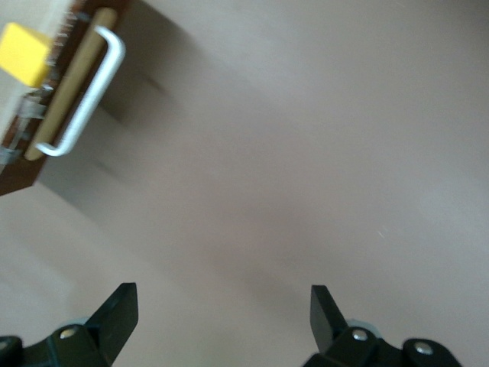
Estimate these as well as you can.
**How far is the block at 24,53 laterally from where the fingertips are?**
9.1in to the left.

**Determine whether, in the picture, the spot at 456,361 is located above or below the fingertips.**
Below.

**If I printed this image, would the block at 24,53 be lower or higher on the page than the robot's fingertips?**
Higher.

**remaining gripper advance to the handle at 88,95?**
Approximately 8.0in.

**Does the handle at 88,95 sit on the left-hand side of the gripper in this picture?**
Yes.

